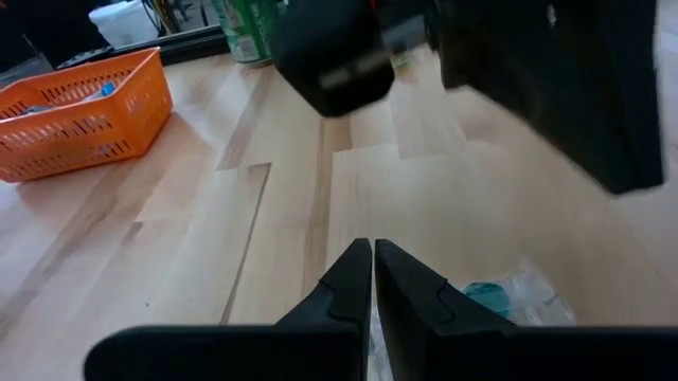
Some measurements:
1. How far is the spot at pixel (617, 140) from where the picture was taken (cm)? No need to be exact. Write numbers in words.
ten centimetres
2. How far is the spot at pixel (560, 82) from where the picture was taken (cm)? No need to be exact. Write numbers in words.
eleven centimetres
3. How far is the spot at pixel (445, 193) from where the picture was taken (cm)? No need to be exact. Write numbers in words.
eighteen centimetres
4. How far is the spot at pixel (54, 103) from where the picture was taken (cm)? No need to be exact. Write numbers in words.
thirty-four centimetres
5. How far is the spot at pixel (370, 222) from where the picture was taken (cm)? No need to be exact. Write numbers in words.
eighteen centimetres
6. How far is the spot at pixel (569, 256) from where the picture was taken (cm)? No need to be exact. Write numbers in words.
fourteen centimetres
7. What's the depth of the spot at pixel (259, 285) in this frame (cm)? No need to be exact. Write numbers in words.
sixteen centimetres
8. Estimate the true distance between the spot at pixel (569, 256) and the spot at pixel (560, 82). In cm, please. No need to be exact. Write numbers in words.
eight centimetres
